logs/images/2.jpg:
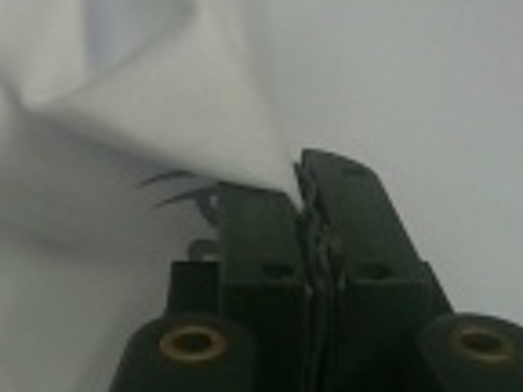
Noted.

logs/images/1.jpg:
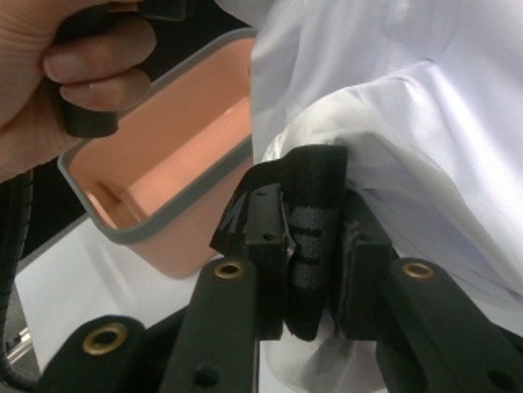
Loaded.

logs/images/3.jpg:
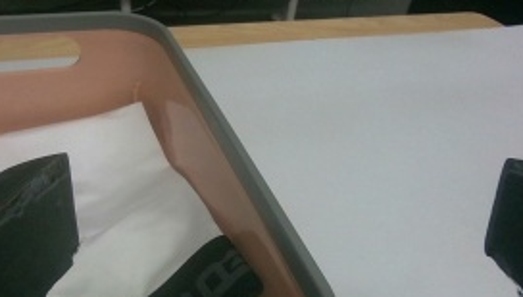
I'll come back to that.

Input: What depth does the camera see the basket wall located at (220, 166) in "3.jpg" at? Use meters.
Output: 0.203 metres from the camera.
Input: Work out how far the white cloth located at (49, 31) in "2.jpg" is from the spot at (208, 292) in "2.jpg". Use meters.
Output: That's roughly 0.051 metres.
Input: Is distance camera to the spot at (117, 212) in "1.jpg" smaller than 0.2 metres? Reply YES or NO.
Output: NO.
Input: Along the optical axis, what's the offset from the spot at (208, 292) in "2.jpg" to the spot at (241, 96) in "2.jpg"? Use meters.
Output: About 0.024 metres further away.
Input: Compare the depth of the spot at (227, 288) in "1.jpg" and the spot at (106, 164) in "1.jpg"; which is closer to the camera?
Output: It looks like the spot at (227, 288) in "1.jpg" is nearer.
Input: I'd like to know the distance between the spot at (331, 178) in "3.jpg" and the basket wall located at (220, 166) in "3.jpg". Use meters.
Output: The distance is about 0.136 metres.
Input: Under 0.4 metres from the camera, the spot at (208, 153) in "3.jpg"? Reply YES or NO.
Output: YES.
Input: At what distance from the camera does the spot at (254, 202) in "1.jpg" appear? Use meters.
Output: Looks like 0.098 metres.
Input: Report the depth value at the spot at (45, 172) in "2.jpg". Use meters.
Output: 0.114 metres from the camera.
